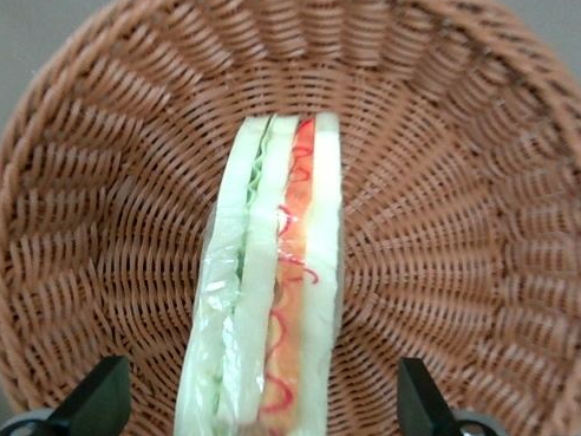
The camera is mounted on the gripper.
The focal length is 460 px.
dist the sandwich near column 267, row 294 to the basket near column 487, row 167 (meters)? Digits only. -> 0.148
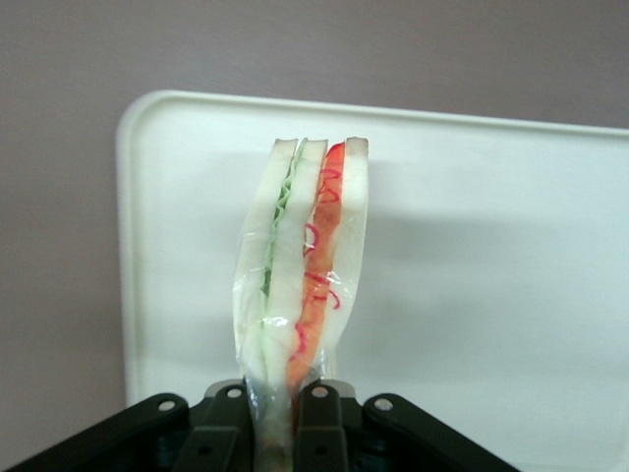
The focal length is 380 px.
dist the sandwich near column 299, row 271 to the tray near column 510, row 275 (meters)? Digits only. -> 0.182
